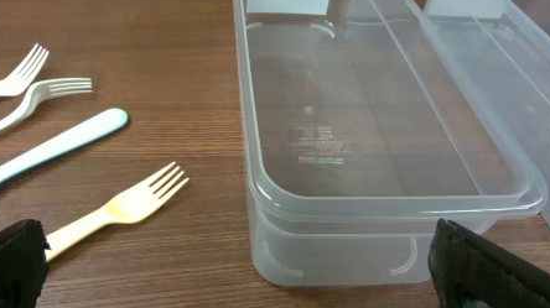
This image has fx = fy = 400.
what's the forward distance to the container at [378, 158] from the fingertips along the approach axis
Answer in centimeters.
About 18.7 centimeters.

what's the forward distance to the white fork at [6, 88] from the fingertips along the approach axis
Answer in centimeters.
About 23.6 centimeters.

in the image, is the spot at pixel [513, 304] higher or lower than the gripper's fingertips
Lower.

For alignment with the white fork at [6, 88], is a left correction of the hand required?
Yes.

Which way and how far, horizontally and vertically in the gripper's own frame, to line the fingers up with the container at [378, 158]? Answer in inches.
Right by 4.2 inches, then down by 4.2 inches.

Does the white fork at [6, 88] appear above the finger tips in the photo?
Yes.

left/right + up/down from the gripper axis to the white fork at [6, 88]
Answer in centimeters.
Left by 19.8 centimeters, then down by 6.9 centimeters.

